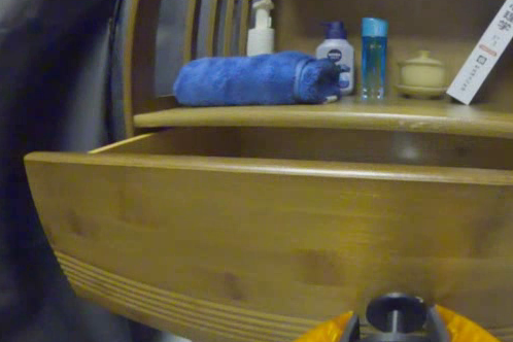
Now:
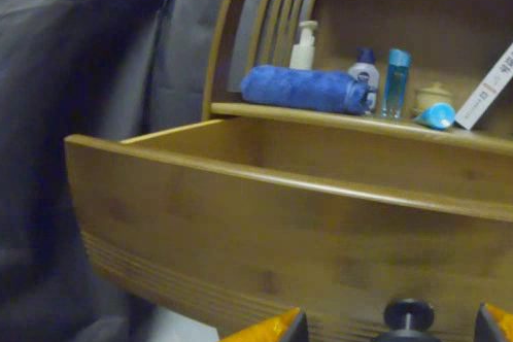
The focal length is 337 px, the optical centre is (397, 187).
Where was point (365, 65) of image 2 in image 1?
[335, 41]
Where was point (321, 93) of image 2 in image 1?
[264, 81]
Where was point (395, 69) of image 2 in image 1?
[370, 41]
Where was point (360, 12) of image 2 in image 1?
out of view
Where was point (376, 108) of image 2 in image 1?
[354, 90]
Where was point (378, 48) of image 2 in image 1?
[349, 21]
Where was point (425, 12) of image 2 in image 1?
out of view
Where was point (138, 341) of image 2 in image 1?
out of view
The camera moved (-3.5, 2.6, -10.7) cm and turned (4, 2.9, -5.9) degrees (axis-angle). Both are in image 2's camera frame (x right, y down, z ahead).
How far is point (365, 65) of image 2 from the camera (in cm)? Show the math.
Match in image 1: (335, 41)
Lens distortion: too large to triangulate
Estimated depth ≈ 59.1 cm
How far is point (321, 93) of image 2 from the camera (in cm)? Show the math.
Match in image 1: (264, 81)
Lens distortion: too large to triangulate
Estimated depth ≈ 40.1 cm
